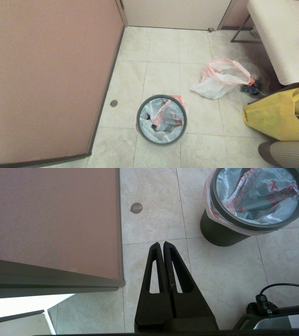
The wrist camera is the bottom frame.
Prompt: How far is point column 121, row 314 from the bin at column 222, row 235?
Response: about 52 cm

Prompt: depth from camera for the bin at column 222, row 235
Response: about 56 cm

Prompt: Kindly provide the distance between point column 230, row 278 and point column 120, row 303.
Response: about 49 cm

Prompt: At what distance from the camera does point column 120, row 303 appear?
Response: about 68 cm

